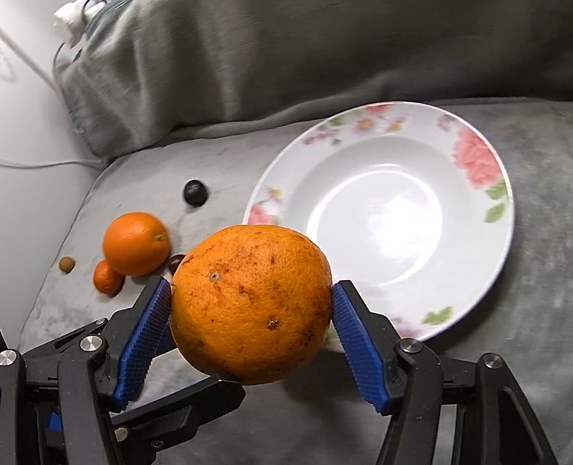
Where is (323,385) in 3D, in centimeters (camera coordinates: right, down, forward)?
(2.4, 9.0, 16.4)

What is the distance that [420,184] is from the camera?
0.193m

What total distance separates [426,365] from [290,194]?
179mm

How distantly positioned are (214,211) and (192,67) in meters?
0.163

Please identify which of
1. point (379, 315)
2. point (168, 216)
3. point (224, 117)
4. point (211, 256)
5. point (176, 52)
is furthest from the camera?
point (224, 117)

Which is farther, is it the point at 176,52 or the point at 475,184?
the point at 176,52

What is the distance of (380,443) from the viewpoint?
130 millimetres

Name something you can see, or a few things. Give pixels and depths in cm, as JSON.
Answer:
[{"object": "small mandarin", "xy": [108, 277], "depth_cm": 29.4}, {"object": "flowered white plate", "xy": [484, 170], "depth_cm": 15.7}]

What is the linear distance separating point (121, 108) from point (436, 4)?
429 mm

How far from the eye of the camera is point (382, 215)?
20.1cm

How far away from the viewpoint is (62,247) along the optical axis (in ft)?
1.483

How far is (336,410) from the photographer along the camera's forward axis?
0.500 ft

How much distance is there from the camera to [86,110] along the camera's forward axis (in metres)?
0.404

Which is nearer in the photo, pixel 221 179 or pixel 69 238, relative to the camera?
pixel 221 179

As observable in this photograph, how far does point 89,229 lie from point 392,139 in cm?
45.3

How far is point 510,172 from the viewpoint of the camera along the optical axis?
16.8cm

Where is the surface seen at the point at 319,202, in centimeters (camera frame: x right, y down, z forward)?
(2.5, -2.2, 22.9)

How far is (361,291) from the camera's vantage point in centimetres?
18.1
